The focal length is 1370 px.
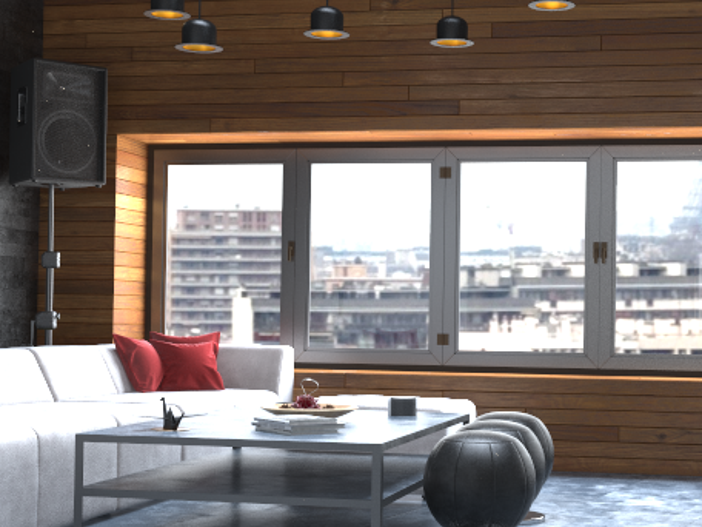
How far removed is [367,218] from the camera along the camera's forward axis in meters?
8.55

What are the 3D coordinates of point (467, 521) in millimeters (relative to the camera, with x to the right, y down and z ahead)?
(399, 885, 4650)

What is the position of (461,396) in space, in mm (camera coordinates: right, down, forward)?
(638, 771, 7859)

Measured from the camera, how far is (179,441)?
482 centimetres

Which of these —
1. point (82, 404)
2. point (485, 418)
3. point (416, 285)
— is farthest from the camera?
point (416, 285)

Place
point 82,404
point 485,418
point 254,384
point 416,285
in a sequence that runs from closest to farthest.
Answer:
point 485,418
point 82,404
point 254,384
point 416,285

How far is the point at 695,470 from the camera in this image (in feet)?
24.5

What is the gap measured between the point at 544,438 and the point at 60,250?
396 centimetres

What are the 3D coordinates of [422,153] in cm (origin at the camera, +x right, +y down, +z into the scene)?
(45, -68, 845)

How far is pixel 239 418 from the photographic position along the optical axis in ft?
18.8

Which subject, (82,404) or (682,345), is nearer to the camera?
(82,404)

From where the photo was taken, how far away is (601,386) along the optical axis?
7.64 meters

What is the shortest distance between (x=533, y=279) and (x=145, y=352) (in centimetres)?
236

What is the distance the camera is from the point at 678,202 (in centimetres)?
803

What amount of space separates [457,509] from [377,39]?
407cm

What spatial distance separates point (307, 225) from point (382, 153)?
2.17 ft

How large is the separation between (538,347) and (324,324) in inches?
53.6

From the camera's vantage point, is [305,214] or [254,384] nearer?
[254,384]

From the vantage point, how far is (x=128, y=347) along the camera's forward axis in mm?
7536

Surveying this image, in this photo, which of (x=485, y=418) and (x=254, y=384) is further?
(x=254, y=384)

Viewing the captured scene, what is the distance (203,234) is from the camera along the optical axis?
8840 mm

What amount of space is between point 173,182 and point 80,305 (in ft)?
3.30

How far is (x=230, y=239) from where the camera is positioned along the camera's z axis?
28.8 ft
